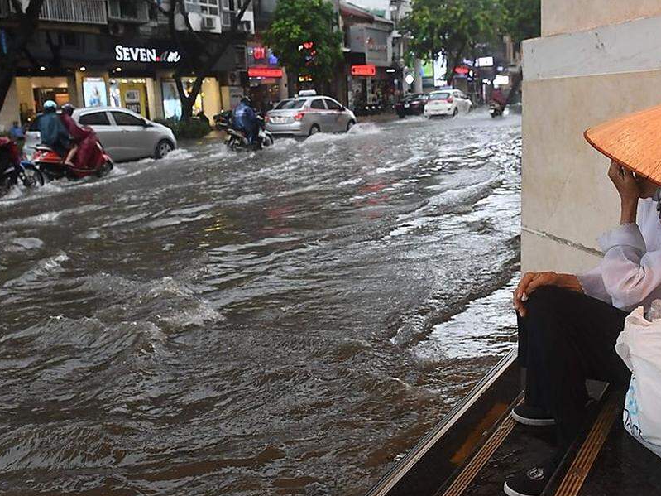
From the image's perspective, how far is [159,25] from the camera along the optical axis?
30.9 m

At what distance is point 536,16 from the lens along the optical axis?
4659 cm

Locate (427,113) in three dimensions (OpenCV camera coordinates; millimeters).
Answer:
(4986, -6897, 38134)

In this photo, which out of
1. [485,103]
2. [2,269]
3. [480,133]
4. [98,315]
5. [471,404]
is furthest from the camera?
[485,103]

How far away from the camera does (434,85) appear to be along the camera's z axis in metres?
64.1

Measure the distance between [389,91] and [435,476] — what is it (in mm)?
51658

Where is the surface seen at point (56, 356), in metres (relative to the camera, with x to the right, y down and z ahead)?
(-1.74, 0.69, 4.82)

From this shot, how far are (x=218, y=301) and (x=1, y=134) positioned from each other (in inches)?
787

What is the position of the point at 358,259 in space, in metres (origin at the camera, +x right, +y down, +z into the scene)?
(0.27, 0.11, 7.15)

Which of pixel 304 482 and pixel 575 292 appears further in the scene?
pixel 304 482

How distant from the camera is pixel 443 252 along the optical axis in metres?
7.29

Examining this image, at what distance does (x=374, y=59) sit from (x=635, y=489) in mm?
50190

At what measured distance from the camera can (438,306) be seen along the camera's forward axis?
5554mm

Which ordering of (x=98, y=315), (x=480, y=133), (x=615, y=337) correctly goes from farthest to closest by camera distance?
(x=480, y=133), (x=98, y=315), (x=615, y=337)

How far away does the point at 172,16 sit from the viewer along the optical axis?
27.4 m

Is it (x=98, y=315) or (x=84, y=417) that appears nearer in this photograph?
(x=84, y=417)

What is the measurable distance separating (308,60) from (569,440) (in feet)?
114

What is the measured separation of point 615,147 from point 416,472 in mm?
1326

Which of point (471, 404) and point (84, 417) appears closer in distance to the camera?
point (471, 404)

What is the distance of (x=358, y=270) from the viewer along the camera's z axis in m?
6.72

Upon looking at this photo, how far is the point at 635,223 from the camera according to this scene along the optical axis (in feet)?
8.29

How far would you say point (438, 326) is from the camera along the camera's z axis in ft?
16.8

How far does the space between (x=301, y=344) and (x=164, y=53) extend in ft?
92.1
